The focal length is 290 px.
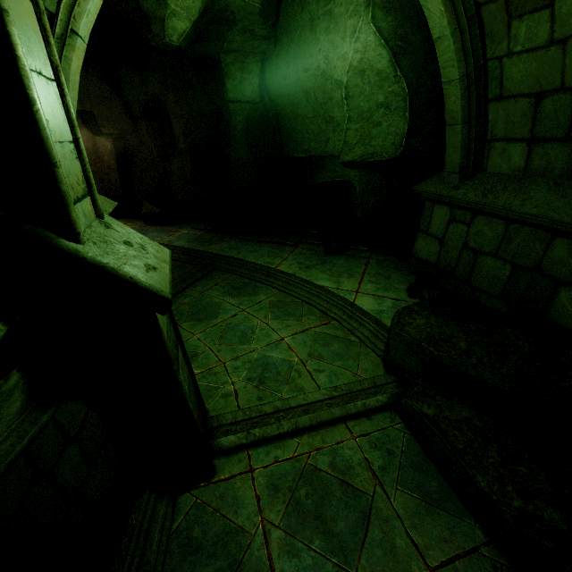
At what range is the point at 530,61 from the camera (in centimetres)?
377

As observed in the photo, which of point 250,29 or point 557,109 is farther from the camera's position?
point 250,29

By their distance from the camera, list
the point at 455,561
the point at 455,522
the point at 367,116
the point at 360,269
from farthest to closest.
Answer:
the point at 360,269, the point at 367,116, the point at 455,522, the point at 455,561

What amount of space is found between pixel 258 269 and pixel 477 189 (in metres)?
4.63

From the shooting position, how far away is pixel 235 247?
325 inches

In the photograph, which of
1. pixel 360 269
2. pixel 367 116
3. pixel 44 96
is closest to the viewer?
pixel 44 96

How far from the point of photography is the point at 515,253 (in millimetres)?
4527

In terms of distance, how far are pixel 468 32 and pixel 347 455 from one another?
5.80m

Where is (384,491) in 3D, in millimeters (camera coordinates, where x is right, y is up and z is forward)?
(971, -2016, 2811)

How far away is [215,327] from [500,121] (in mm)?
5771

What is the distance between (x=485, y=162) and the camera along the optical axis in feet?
16.3

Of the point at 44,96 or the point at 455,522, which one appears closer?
the point at 44,96

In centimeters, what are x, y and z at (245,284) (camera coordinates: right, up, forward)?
(-96, 3, 673)

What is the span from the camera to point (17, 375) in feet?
5.17

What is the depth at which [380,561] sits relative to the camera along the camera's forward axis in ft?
7.68

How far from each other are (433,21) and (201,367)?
610 centimetres

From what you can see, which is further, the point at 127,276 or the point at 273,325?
the point at 273,325

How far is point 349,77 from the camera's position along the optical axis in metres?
4.98

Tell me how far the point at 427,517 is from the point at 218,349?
131 inches

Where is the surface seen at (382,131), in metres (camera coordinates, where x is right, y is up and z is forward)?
(1.86, 2.98, 5.52)

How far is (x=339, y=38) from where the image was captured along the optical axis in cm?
471

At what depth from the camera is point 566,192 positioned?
3893 millimetres

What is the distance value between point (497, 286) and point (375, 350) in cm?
239
